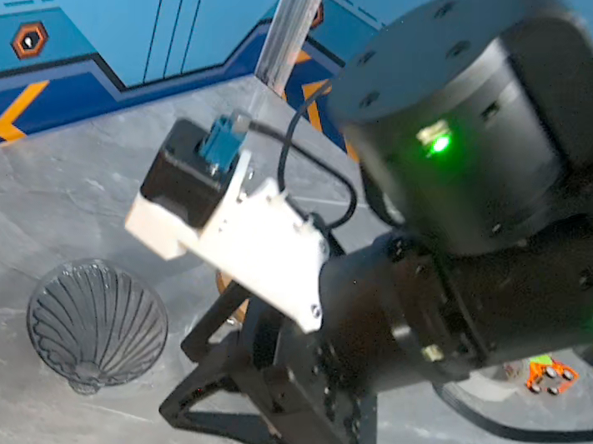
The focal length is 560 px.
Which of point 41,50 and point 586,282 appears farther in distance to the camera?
point 41,50

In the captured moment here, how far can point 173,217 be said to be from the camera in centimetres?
22.7

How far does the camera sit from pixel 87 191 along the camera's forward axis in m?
0.61

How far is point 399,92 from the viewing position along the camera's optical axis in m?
0.18

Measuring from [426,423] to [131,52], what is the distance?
53.1 centimetres

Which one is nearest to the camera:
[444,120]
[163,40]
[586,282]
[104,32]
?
[444,120]

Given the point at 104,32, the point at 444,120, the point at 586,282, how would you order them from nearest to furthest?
1. the point at 444,120
2. the point at 586,282
3. the point at 104,32

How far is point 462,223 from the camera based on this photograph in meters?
0.20

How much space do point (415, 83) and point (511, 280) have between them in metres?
0.08

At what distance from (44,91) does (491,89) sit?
0.60 metres

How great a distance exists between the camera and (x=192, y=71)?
33.07 inches

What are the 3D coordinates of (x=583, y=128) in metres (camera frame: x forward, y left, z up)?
(0.183, -0.078, 0.025)

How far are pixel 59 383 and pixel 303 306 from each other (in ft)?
1.01

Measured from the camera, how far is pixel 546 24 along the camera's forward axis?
167mm

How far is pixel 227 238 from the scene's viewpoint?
0.751 feet

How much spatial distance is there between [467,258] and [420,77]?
73mm

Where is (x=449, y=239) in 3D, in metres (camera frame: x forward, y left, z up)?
(0.202, -0.047, -0.005)

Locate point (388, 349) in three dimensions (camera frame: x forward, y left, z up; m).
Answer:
(0.240, -0.033, -0.047)

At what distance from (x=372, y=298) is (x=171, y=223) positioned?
8.6cm

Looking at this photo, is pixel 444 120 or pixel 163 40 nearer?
pixel 444 120

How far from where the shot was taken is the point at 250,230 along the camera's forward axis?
0.24 metres

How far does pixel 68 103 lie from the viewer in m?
0.68
